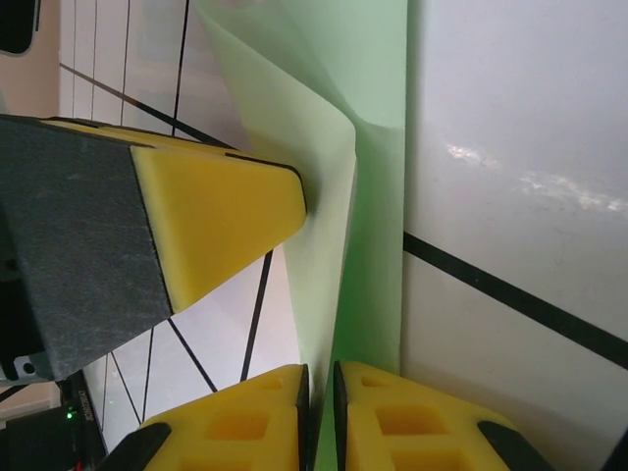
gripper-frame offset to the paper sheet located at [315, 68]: 0.002 meters to the left / 0.067 meters up / 0.051 meters forward.
